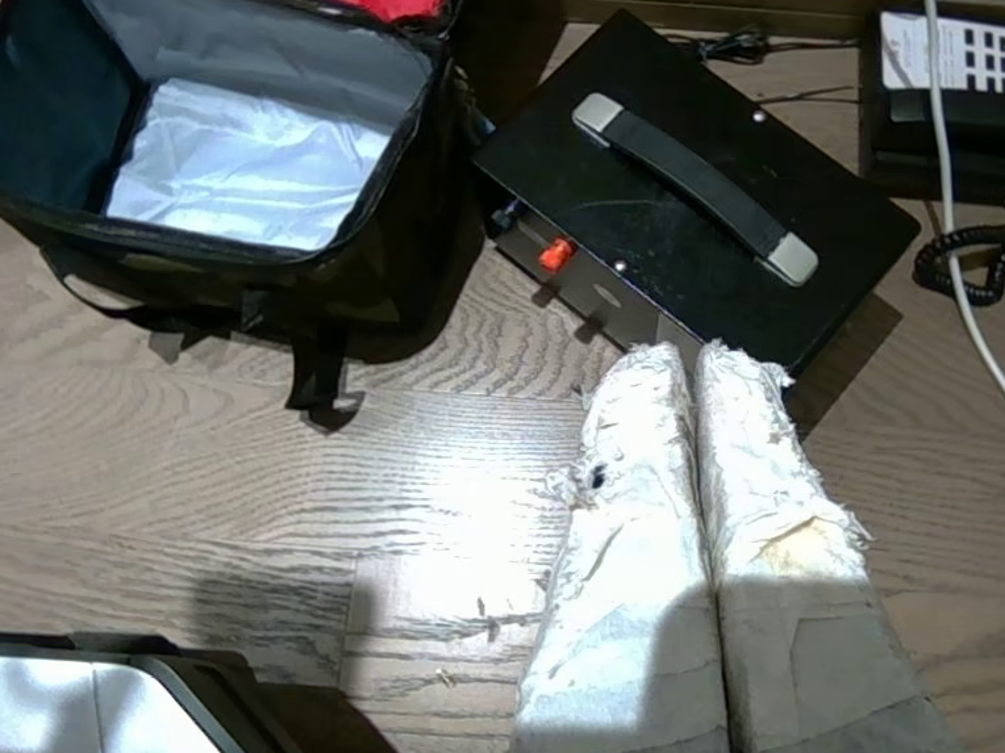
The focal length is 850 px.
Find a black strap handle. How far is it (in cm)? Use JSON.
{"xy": [620, 129], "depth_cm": 58.6}
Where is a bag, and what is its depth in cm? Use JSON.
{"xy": [205, 136], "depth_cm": 74.5}
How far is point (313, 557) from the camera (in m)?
0.662
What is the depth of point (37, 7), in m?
0.615
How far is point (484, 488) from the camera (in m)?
0.678
